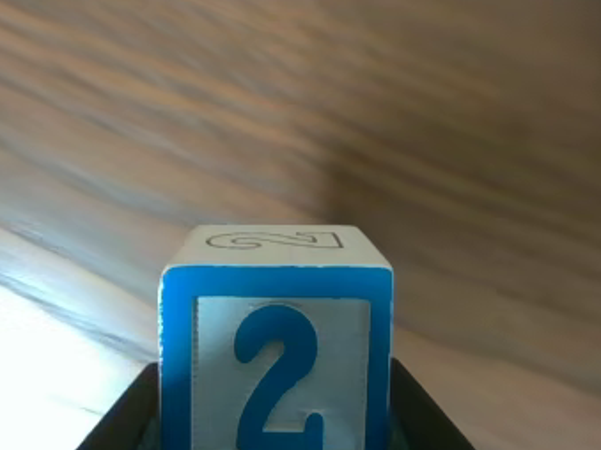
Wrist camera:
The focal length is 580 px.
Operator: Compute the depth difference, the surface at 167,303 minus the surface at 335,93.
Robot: -2.8 inches
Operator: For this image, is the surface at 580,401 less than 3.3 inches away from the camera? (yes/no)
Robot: no
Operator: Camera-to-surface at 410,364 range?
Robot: 6.0 inches
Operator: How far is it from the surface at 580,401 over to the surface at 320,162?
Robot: 3.6 inches
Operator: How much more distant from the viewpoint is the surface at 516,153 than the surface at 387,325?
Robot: 2.8 inches
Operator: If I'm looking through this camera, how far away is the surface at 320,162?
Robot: 5.8 inches
